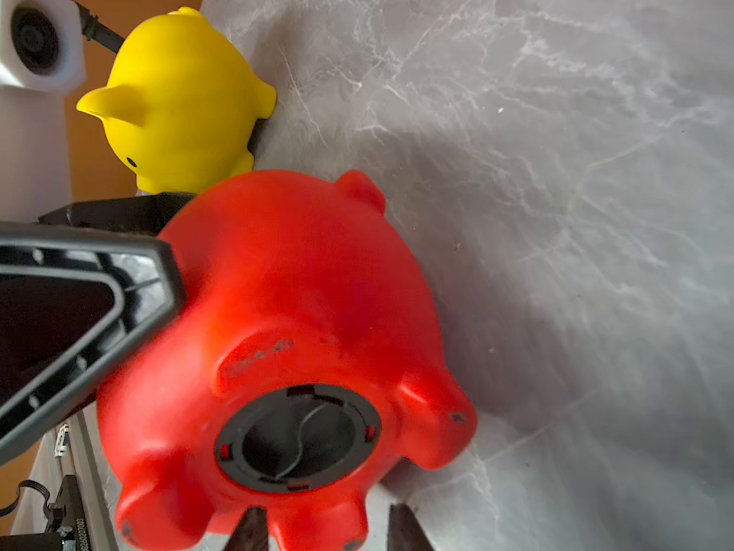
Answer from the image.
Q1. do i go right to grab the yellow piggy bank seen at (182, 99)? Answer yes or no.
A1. no

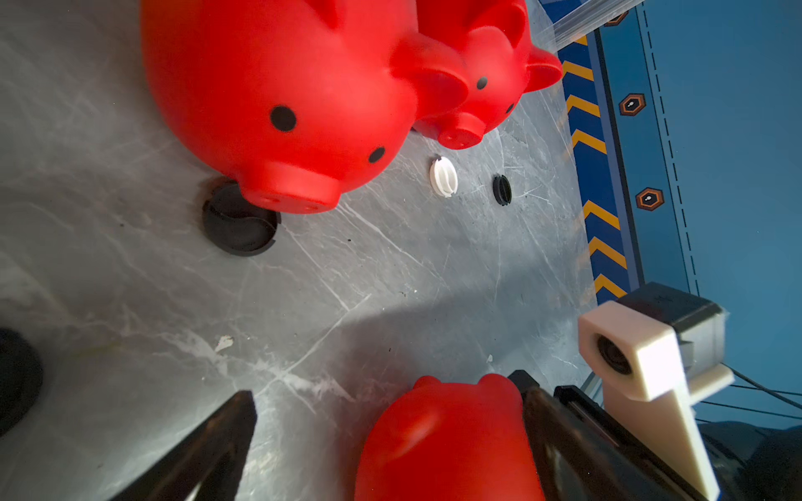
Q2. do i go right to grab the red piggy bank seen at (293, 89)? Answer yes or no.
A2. no

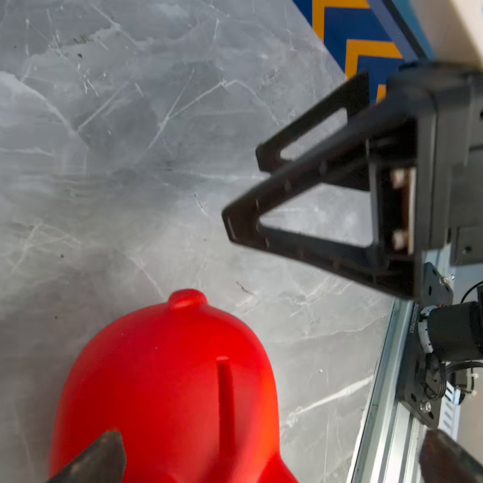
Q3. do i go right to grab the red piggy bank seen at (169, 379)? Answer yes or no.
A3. no

